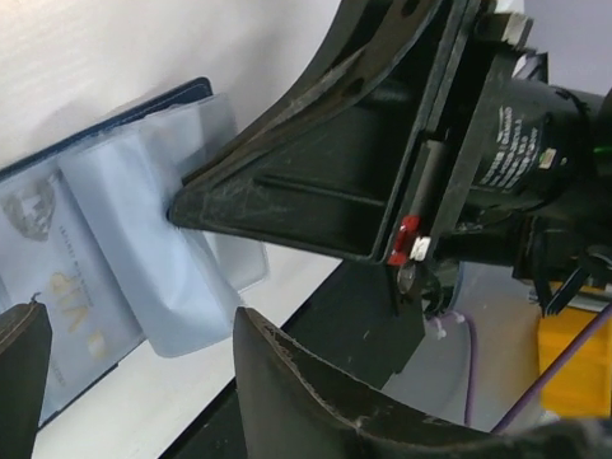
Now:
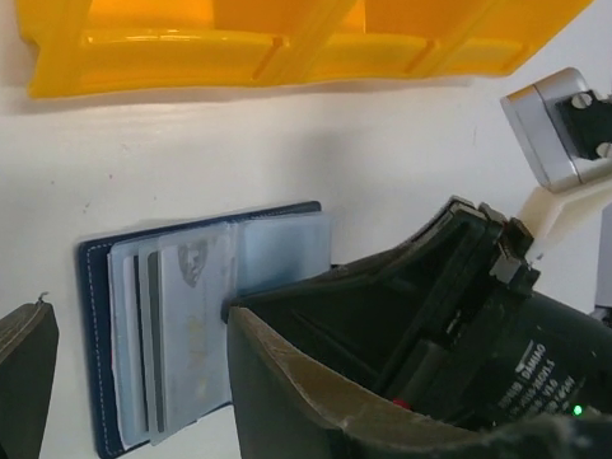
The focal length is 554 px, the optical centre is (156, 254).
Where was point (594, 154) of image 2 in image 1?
moved
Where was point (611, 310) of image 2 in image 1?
[542, 57]
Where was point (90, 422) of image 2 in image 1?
out of view
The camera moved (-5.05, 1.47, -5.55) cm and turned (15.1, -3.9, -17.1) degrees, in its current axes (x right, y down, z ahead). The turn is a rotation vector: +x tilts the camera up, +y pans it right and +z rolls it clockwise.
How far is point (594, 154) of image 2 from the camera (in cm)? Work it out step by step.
Same point in image 1: it moved, so can't triangulate
Depth ≈ 19.0 cm
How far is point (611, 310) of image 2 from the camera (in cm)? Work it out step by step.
Same point in image 1: (542, 57)
Lens distortion: too large to triangulate
Depth ≈ 65.6 cm
